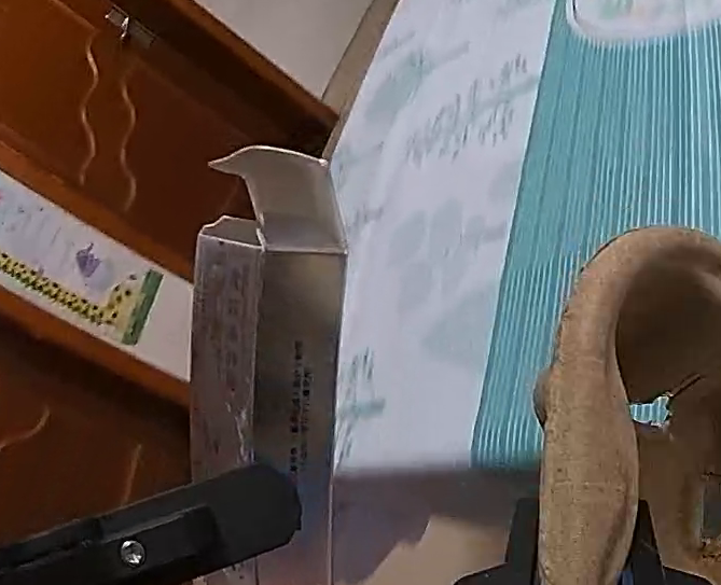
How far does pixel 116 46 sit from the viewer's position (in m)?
2.174

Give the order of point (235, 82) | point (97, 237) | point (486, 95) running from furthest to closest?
point (235, 82)
point (97, 237)
point (486, 95)

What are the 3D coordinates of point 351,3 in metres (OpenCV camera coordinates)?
(-0.111, -1.265, 2.765)

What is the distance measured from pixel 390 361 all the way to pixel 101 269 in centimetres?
172.4

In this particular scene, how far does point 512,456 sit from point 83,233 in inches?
72.91

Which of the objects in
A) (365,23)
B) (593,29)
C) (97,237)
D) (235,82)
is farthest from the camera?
(365,23)

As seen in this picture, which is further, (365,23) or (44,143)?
(365,23)

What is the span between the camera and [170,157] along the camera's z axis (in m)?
2.280

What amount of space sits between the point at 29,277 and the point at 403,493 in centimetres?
171.7

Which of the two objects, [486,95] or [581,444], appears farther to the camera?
[486,95]

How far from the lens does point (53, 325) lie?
1.763 metres

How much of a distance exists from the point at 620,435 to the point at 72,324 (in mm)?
1942

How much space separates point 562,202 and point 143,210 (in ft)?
6.801

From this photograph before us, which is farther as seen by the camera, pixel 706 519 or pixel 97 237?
pixel 97 237

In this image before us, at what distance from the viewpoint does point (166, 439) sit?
2077mm

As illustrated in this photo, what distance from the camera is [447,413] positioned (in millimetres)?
323

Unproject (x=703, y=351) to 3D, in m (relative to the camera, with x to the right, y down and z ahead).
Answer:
(0.070, 0.012, 0.122)

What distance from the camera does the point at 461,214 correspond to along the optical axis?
0.396 metres

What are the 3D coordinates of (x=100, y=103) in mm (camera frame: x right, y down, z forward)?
(-939, -647, 2132)

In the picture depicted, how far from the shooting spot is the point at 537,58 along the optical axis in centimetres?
42.7

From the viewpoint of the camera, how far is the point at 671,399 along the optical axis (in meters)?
0.135

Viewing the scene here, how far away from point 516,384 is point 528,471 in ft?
0.134

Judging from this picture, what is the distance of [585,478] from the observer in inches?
3.49
